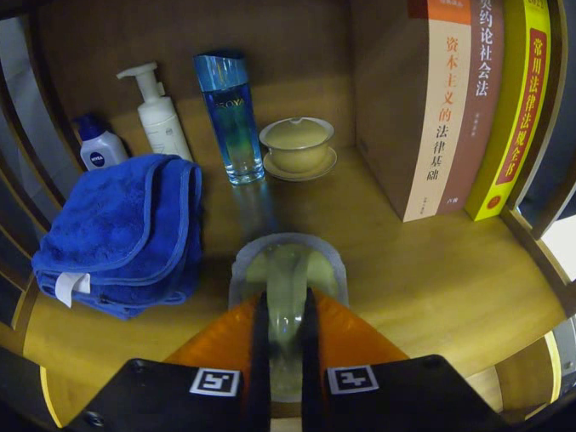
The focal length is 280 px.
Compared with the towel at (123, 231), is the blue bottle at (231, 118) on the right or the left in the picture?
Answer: Right.
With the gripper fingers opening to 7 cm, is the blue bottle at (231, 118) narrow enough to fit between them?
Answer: Yes.
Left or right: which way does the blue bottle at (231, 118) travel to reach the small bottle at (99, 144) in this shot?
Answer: Left.
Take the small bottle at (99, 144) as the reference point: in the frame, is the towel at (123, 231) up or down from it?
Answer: Down.
